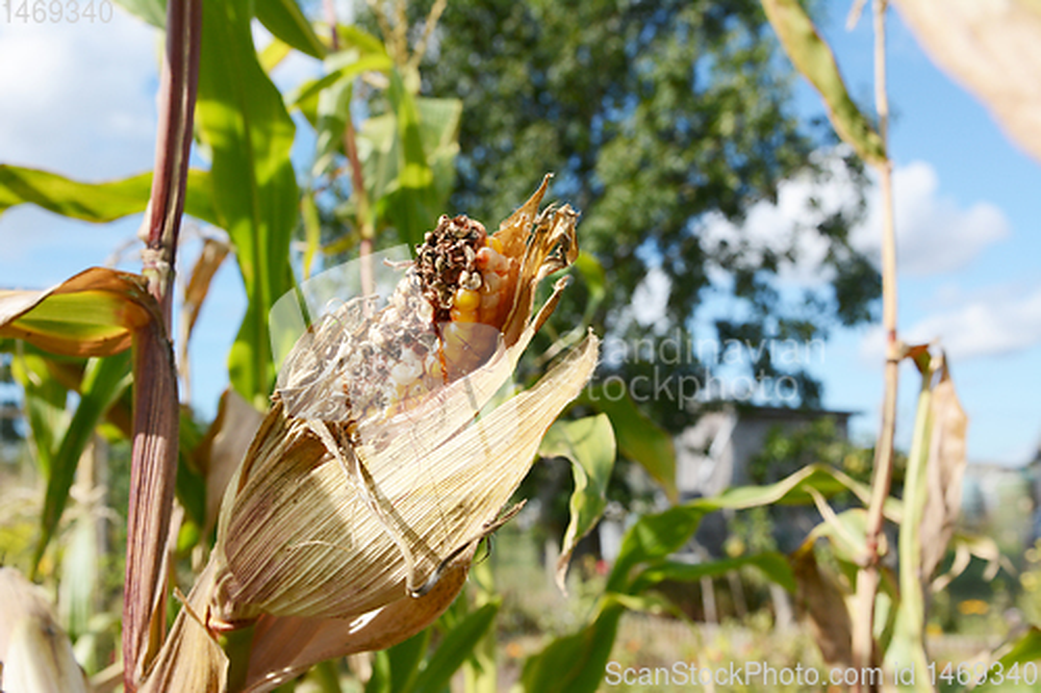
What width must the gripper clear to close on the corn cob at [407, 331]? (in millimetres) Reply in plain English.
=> About 41 mm across.
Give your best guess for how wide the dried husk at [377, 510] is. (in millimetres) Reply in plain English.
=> My estimate is 93 mm.
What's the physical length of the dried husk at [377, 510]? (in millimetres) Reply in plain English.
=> I'd say 217 mm.
